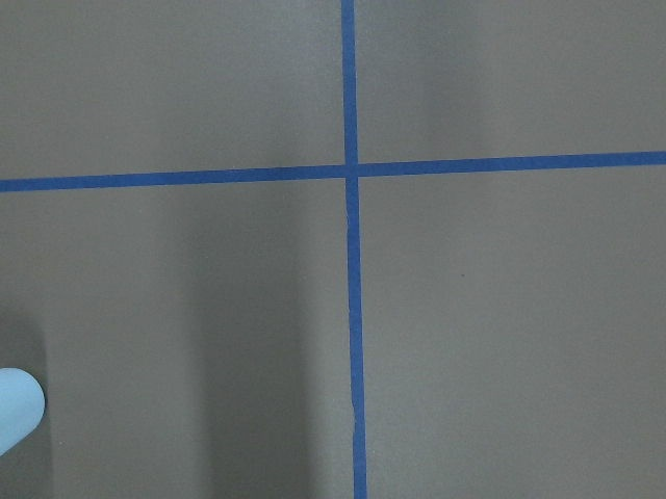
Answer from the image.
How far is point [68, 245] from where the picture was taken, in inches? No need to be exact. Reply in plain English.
15 inches or so.
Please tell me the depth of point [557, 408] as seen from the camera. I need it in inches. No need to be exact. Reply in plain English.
Roughly 14 inches.
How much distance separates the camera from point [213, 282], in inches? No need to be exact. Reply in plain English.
I'd estimate 15 inches.
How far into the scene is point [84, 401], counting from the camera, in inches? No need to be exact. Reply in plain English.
Roughly 15 inches.
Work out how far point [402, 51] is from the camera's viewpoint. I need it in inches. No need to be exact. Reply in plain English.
Looks like 15 inches.
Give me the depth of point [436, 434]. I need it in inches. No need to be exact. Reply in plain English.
15 inches or so.
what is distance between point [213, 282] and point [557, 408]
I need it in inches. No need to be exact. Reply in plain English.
About 11 inches.
